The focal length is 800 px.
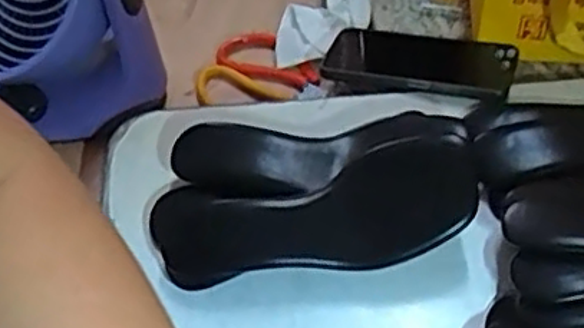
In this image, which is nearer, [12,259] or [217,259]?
[12,259]

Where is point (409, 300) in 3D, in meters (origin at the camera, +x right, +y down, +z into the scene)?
(0.083, 0.097, 0.564)

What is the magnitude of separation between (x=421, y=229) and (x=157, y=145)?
9.16 inches

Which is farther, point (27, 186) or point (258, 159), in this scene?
point (258, 159)

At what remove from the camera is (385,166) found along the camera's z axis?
22.23 inches

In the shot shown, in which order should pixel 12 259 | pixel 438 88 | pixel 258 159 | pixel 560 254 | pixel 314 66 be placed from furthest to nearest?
pixel 314 66 > pixel 438 88 > pixel 258 159 > pixel 560 254 > pixel 12 259

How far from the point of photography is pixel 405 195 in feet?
1.818

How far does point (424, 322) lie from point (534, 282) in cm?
8.3

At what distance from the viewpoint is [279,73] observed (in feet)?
2.504

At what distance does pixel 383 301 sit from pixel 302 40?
306 millimetres

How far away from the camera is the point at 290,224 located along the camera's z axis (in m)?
0.558

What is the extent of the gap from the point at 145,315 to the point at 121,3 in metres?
0.398

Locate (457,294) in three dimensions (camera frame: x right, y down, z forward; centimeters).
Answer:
(11.7, 9.3, 56.4)

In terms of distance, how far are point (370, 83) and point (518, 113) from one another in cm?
12.4

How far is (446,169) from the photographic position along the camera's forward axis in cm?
55.7

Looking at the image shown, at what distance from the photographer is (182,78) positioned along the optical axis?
0.774 m

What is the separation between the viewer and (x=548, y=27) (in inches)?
27.03

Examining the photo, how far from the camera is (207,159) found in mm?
605

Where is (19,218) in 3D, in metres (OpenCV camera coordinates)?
(-0.103, 0.021, 0.308)

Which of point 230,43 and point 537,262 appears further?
point 230,43

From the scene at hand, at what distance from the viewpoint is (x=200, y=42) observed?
2.646 feet

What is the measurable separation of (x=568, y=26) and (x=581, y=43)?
0.024 m

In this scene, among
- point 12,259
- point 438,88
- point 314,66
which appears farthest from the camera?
point 314,66
